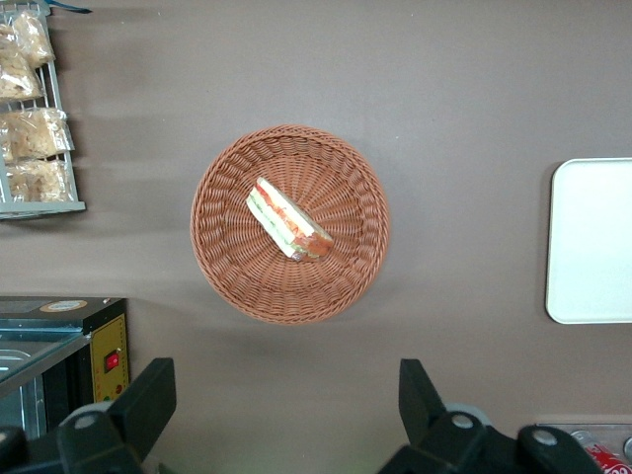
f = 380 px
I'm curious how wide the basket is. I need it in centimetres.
28.8 centimeters

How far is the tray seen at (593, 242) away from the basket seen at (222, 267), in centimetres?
59.2 centimeters

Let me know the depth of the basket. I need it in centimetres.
59.5 centimeters

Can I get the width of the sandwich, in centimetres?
5.3 centimeters

